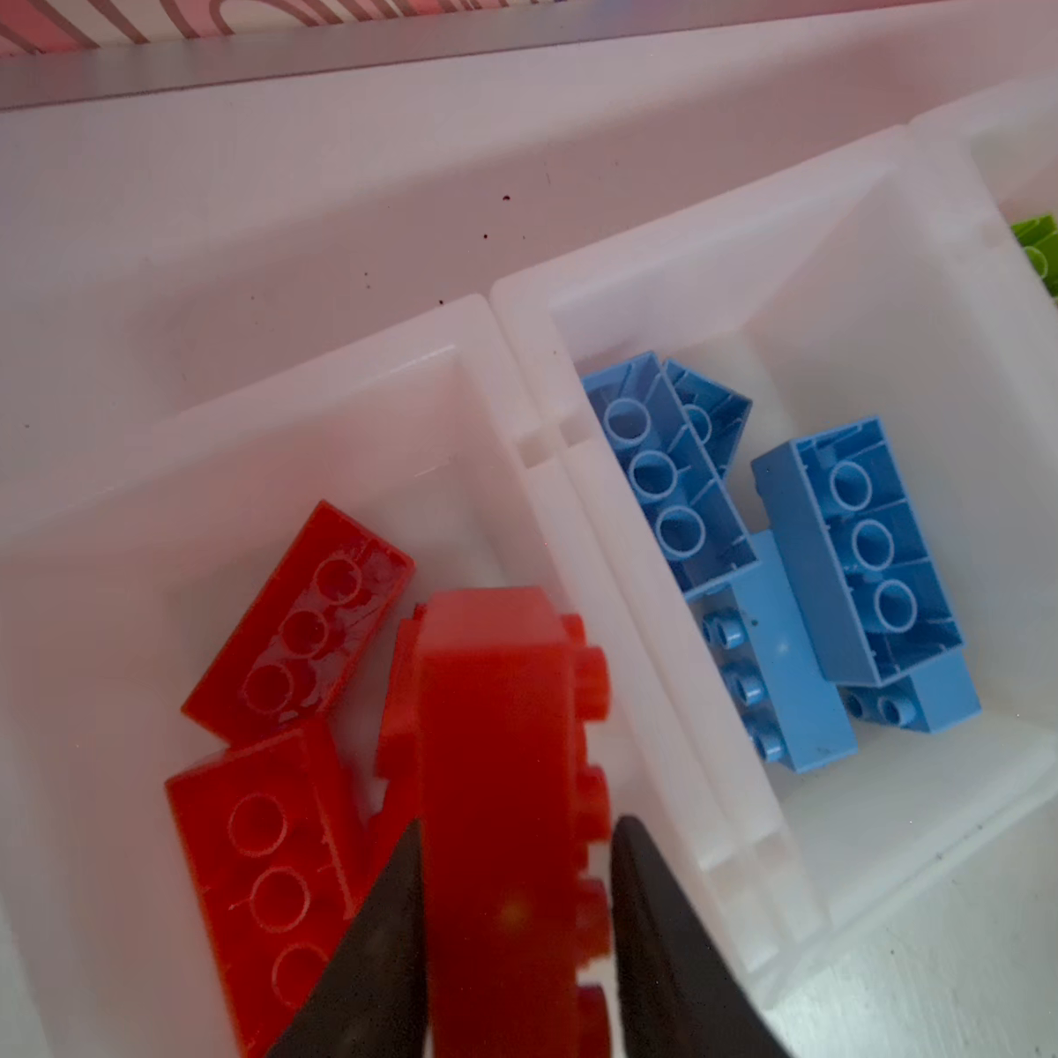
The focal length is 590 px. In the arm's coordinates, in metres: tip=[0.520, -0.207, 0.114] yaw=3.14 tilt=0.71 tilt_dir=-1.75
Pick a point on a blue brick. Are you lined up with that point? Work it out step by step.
Blue brick: pixel (786, 699)
Spot straight below the gripper: (519, 861)
Offset right in the picture ≈ 0.086 m
Offset up in the picture ≈ 0.019 m
Picture right, in the arm's axes = (cos(yaw), sin(yaw)) = (cos(3.14), sin(3.14)) = (-1.000, 0.002)
Picture up, in the arm's axes = (-sin(yaw), cos(yaw)) = (-0.002, -1.000)
Move = offset right × picture right + offset up × picture up = 0.086 × (-1.000, 0.002) + 0.019 × (-0.002, -1.000) = (-0.086, -0.019) m
Goal = tip + move = (0.520, -0.207) + (-0.086, -0.019) = (0.434, -0.226) m
Distance to move = √((-0.086)² + (-0.019)²) = 0.088 m
Lined up (within 0.02 m)? 0.088 ≥ 0.02, so no
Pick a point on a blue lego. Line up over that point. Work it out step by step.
Blue lego: pixel (698, 526)
Spot straight below the gripper: (519, 861)
Offset right in the picture ≈ 0.055 m
Offset up in the picture ≈ 0.062 m
Picture right, in the arm's axes = (cos(yaw), sin(yaw)) = (cos(3.14), sin(3.14)) = (-1.000, 0.002)
Picture up, in the arm's axes = (-sin(yaw), cos(yaw)) = (-0.002, -1.000)
Move = offset right × picture right + offset up × picture up = 0.055 × (-1.000, 0.002) + 0.062 × (-0.002, -1.000) = (-0.055, -0.062) m
Goal = tip + move = (0.520, -0.207) + (-0.055, -0.062) = (0.465, -0.269) m
Distance to move = √((-0.055)² + (-0.062)²) = 0.083 m
Lined up already (within 0.02 m)? 0.083 ≥ 0.02, so no
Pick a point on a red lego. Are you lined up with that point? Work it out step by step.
Red lego: pixel (281, 670)
Spot straight below the gripper: (519, 861)
Offset right in the picture ≈ -0.055 m
Offset up in the picture ≈ 0.028 m
Picture right, in the arm's axes = (cos(yaw), sin(yaw)) = (cos(3.14), sin(3.14)) = (-1.000, 0.002)
Picture up, in the arm's axes = (-sin(yaw), cos(yaw)) = (-0.002, -1.000)
Move = offset right × picture right + offset up × picture up = -0.055 × (-1.000, 0.002) + 0.028 × (-0.002, -1.000) = (0.055, -0.028) m
Goal = tip + move = (0.520, -0.207) + (0.055, -0.028) = (0.575, -0.235) m
Distance to move = √(0.055² + (-0.028)²) = 0.062 m
Lined up (within 0.02 m)? 0.062 ≥ 0.02, so no
